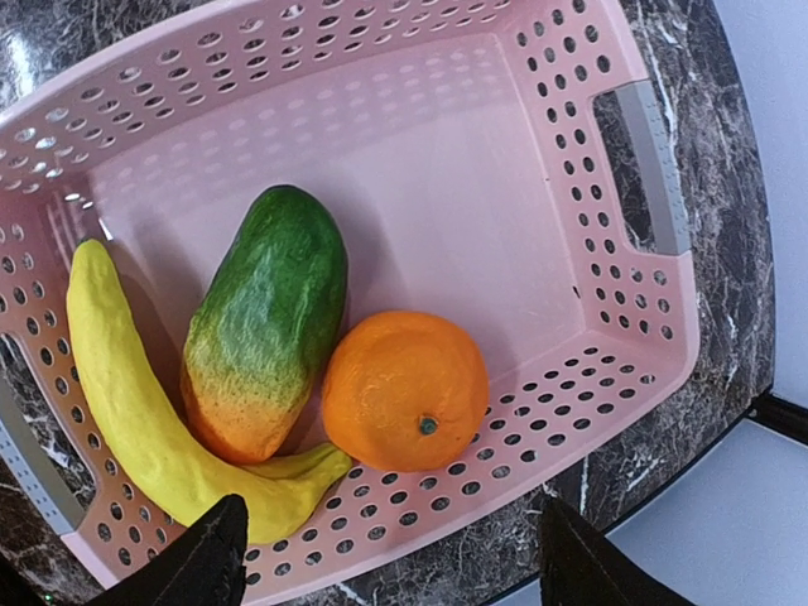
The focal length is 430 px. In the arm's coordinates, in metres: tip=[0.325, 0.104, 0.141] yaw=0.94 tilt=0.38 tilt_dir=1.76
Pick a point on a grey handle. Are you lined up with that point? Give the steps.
Grey handle: at (635, 97)
Spot straight below the gripper: (344, 406)
Gap right in the image ≈ 0.120 m
Gap up in the image ≈ 0.126 m
Image right, in the arm's axes = (cos(yaw), sin(yaw)) = (cos(0.94), sin(0.94)) = (0.590, 0.808)
Image up, in the arm's axes = (-sin(yaw), cos(yaw)) = (-0.808, 0.590)
Move = gap right × image right + gap up × image up = 0.120 × (0.590, 0.808) + 0.126 × (-0.808, 0.590) = (-0.031, 0.171) m
Target = tip + move = (0.325, 0.104) + (-0.031, 0.171) = (0.294, 0.275) m
Distance to move = √((-0.031)² + 0.171²) = 0.174 m
Lined up (within 0.02 m)? 0.174 ≥ 0.02, so no
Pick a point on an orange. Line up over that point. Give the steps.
Orange: at (405, 390)
Spot straight below the gripper: (344, 406)
Gap right in the image ≈ 0.022 m
Gap up in the image ≈ 0.007 m
Image right, in the arm's axes = (cos(yaw), sin(yaw)) = (cos(0.94), sin(0.94)) = (0.590, 0.808)
Image up, in the arm's axes = (-sin(yaw), cos(yaw)) = (-0.808, 0.590)
Move = gap right × image right + gap up × image up = 0.022 × (0.590, 0.808) + 0.007 × (-0.808, 0.590) = (0.007, 0.022) m
Target = tip + move = (0.325, 0.104) + (0.007, 0.022) = (0.332, 0.126) m
Distance to move = √(0.007² + 0.022²) = 0.023 m
Lined up before the move (within 0.02 m)? 0.023 ≥ 0.02, so no
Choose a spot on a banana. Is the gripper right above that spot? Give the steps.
Banana: at (169, 466)
Spot straight below the gripper: (344, 406)
Gap right in the image ≈ -0.070 m
Gap up in the image ≈ -0.016 m
Image right, in the arm's axes = (cos(yaw), sin(yaw)) = (cos(0.94), sin(0.94)) = (0.590, 0.808)
Image up, in the arm's axes = (-sin(yaw), cos(yaw)) = (-0.808, 0.590)
Move = gap right × image right + gap up × image up = -0.070 × (0.590, 0.808) + (-0.016) × (-0.808, 0.590) = (-0.028, -0.066) m
Target = tip + move = (0.325, 0.104) + (-0.028, -0.066) = (0.297, 0.038) m
Distance to move = √((-0.028)² + (-0.066)²) = 0.072 m
Lined up (within 0.02 m)? 0.072 ≥ 0.02, so no
